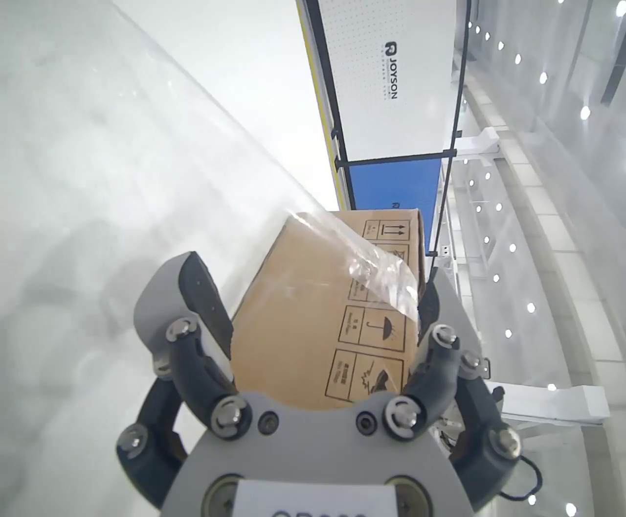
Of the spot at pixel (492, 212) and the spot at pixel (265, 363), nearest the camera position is the spot at pixel (265, 363).
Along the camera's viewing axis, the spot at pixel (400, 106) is 193 centimeters out.
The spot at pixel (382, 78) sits 181 centimeters from the camera.
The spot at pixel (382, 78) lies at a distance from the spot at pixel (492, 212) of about 977 centimeters.
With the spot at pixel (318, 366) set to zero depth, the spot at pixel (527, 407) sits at 511 centimeters.
